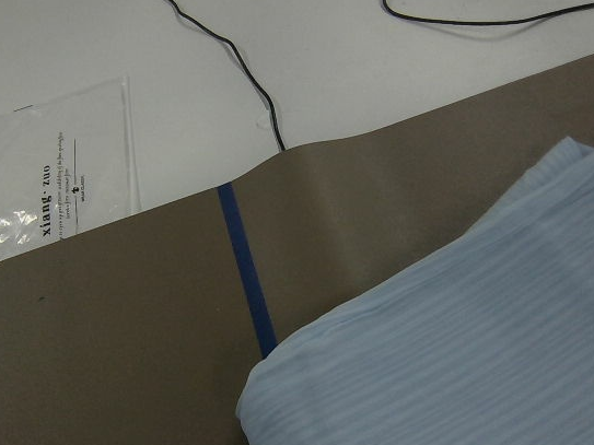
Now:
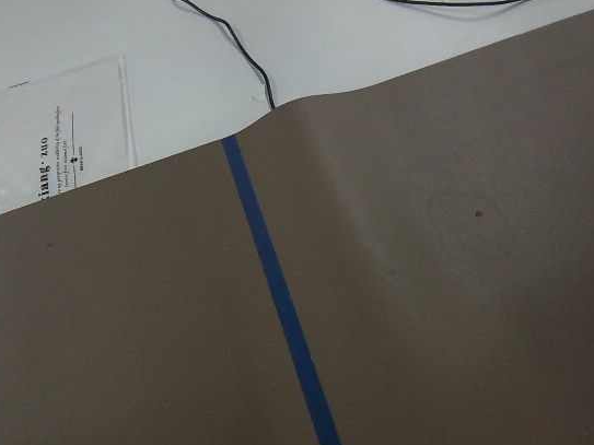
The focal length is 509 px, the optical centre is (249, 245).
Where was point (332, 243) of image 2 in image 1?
[328, 307]
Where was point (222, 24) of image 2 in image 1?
[227, 44]
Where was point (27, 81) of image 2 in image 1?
[31, 104]
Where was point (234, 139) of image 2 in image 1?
[230, 187]
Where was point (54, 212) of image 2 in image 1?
[46, 263]
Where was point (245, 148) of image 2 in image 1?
[241, 197]
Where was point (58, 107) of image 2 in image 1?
[61, 133]
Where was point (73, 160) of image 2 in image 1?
[75, 190]
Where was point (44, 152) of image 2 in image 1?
[46, 181]
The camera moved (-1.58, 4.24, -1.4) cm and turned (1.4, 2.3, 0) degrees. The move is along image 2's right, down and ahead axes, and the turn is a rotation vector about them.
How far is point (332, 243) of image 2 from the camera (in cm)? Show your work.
In image 1: (328, 307)
Lens distortion: small
Corrected for the turn = (328, 307) rotated by (-1.4, -2.3, 0) degrees = (307, 319)
Disparity in y = 319 - 243 = 76 px
Pixels from centre = 319 - 245 = 74 px
Depth = (focal length * move down - pixels from centre * move ahead) / disparity = (509 * 4.24 - 74 * (-1.4)) / 76 = (2158.16 - (-103.6)) / 76 = 2261.76 / 76 = 29.8 cm
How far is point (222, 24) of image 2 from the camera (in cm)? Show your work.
In image 1: (227, 44)
Lens distortion: small
Corrected for the turn = (227, 44) rotated by (-1.4, -2.3, 0) degrees = (207, 58)
Disparity in y = 58 - 24 = 34 px
Pixels from centre = 58 - 245 = -187 px
Depth = (focal length * move down - pixels from centre * move ahead) / disparity = (509 * 4.24 - (-187) * (-1.4)) / 34 = (2158.16 - 261.8) / 34 = 1896.36 / 34 = 55.8 cm
